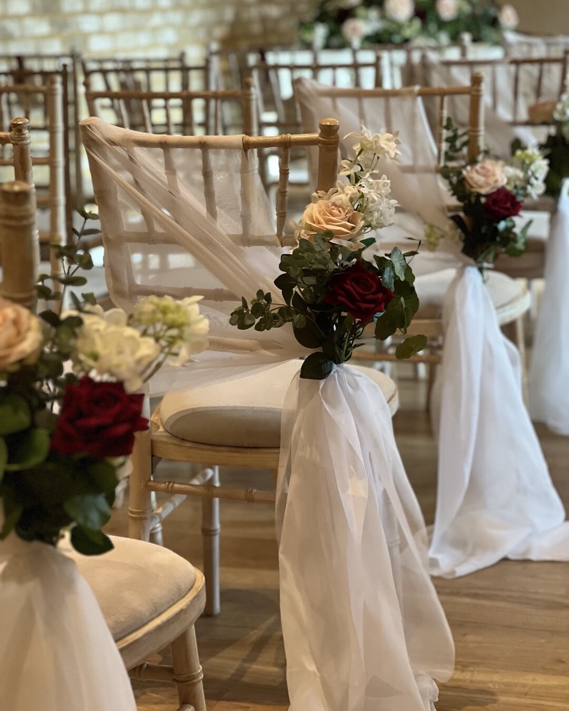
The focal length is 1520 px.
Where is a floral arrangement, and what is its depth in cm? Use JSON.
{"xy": [343, 270], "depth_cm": 216.1}
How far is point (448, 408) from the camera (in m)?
2.90
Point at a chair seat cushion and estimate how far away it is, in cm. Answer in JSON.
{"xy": [241, 407], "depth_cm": 239.7}
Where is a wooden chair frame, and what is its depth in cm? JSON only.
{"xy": [190, 450], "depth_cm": 240.5}
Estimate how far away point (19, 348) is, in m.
1.70
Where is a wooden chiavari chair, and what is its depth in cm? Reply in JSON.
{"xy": [213, 396], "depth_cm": 243.9}
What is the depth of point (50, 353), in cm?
175.2
